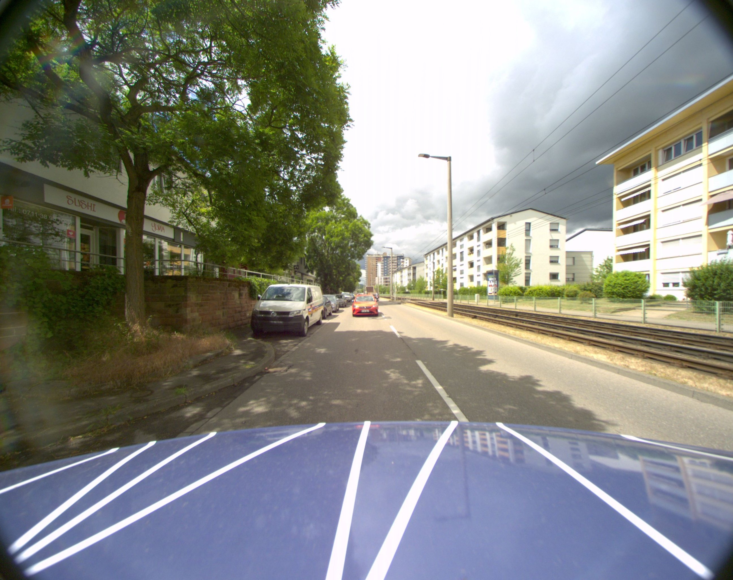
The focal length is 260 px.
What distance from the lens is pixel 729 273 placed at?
12.0m

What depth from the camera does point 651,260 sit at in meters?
22.3

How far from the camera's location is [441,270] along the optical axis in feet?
201

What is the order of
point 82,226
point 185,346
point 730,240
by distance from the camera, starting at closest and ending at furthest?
point 185,346, point 82,226, point 730,240

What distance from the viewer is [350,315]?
18789mm

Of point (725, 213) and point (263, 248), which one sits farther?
point (725, 213)

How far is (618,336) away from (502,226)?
40.0 metres

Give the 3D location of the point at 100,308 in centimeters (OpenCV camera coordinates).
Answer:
(-582, 34, 560)

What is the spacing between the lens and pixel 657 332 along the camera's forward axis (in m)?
10.0

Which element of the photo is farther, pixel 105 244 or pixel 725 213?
pixel 725 213

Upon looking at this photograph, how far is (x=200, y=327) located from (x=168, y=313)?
0.94 m

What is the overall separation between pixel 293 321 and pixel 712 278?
1941cm

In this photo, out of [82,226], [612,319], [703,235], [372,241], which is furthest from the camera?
[372,241]

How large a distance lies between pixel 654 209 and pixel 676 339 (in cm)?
2068

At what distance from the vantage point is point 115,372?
4218 millimetres

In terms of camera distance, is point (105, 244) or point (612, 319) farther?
point (612, 319)

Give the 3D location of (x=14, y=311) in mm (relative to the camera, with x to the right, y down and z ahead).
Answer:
(-4812, 249, 3503)

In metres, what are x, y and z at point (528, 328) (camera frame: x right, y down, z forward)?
(7.54, 1.68, 12.05)

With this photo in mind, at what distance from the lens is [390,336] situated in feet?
32.3

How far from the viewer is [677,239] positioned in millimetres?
20530

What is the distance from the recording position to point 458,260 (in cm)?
5730

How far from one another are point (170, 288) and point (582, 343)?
1225 centimetres

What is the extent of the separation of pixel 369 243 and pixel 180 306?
25.0m
